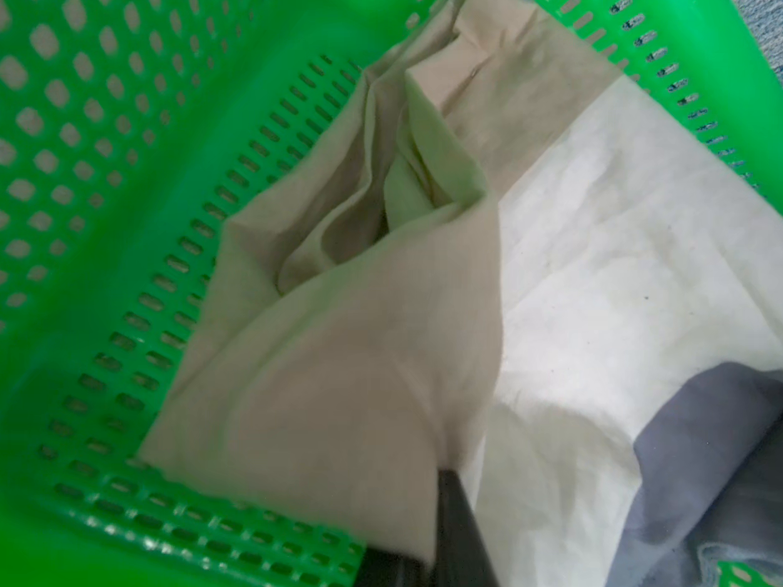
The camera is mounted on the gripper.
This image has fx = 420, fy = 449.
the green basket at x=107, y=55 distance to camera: 10.0 cm.
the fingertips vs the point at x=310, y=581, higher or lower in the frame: Higher.
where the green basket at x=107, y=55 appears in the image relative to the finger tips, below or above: Above.
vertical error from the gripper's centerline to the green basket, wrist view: 8.3 cm up.
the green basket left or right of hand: Left.
